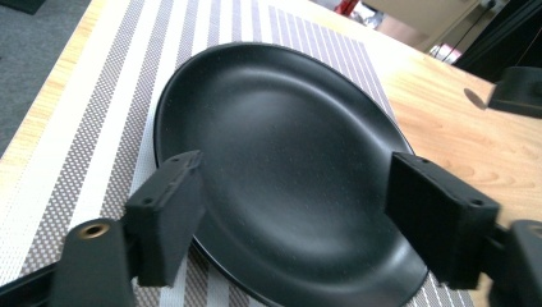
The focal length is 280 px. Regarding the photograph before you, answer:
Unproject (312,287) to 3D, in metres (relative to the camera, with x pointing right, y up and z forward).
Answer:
(0.022, -0.072, 0.150)

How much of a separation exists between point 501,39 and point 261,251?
1.67m

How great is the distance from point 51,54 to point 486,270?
46.59 inches

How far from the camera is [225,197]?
16.6cm

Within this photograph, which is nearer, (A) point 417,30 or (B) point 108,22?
(B) point 108,22

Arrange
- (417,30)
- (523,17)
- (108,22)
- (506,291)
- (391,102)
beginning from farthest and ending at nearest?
(417,30) → (523,17) → (391,102) → (108,22) → (506,291)

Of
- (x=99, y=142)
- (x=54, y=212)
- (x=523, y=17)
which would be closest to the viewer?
(x=54, y=212)

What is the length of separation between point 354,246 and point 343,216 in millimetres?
21

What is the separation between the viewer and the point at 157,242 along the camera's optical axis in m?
0.07

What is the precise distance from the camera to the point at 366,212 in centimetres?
20.5

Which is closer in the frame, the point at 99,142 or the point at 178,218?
the point at 178,218

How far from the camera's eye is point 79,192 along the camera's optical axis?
0.14m

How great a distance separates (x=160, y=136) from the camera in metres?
0.14

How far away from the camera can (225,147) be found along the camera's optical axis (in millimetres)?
185

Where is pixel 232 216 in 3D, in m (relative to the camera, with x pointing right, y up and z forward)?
(-0.023, -0.036, 0.161)

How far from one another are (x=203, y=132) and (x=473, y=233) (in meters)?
0.15

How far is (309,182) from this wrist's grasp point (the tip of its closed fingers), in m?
0.09

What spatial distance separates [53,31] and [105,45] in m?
1.03

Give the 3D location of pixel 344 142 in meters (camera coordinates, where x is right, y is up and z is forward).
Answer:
(0.063, 0.010, 0.237)

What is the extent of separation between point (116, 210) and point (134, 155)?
0.04 m

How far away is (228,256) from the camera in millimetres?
133

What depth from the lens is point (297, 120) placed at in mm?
227

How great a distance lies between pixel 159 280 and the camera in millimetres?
72

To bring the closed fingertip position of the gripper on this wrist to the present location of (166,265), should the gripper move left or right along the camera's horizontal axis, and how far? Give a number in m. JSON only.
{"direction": "left", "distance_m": 0.036}

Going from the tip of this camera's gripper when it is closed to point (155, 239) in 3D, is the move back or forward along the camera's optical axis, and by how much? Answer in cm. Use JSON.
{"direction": "back", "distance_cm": 4.6}

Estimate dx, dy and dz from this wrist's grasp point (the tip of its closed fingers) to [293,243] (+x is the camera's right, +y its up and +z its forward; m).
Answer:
(0.004, -0.047, 0.055)

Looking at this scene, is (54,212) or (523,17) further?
(523,17)
